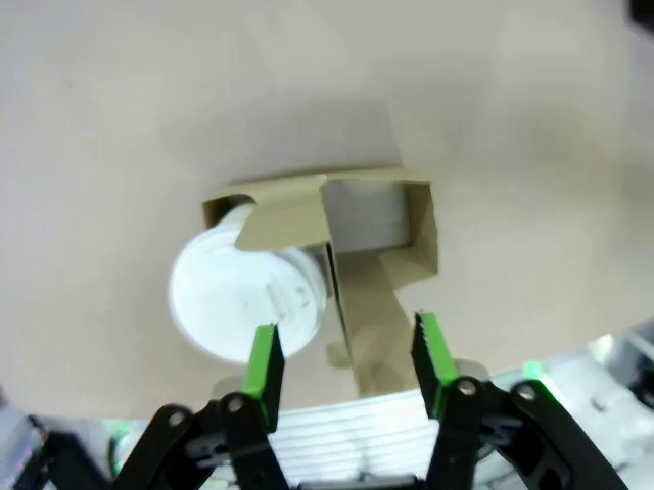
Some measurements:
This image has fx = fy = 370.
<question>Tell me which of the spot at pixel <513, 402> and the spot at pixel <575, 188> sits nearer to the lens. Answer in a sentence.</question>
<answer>The spot at pixel <513, 402> is closer.</answer>
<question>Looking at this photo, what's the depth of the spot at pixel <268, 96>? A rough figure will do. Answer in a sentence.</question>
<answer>The spot at pixel <268, 96> sits about 34 cm away.</answer>
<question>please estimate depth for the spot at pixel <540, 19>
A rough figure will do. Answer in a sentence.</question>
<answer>I'd estimate 33 cm.</answer>
